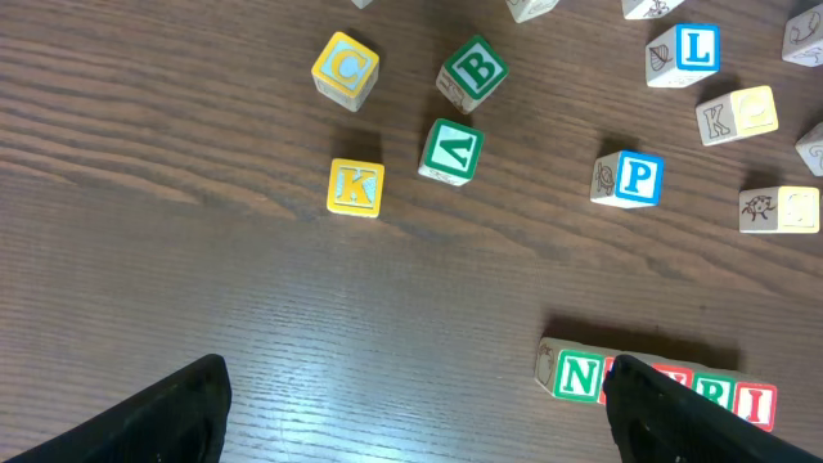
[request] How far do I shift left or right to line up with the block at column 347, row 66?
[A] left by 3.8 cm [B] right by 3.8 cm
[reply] [A] left by 3.8 cm
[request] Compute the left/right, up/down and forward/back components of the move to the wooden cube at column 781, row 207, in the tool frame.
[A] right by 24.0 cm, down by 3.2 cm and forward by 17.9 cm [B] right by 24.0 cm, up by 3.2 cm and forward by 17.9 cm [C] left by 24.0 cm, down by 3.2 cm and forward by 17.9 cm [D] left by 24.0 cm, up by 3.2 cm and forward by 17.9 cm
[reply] [A] right by 24.0 cm, down by 3.2 cm and forward by 17.9 cm
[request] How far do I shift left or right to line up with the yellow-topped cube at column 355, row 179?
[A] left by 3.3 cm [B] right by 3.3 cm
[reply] [A] left by 3.3 cm
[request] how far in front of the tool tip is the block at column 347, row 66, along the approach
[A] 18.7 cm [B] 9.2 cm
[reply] [A] 18.7 cm
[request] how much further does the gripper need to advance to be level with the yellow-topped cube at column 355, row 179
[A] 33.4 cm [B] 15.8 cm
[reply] [B] 15.8 cm
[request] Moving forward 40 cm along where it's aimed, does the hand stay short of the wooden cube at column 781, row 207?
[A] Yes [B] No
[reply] [B] No
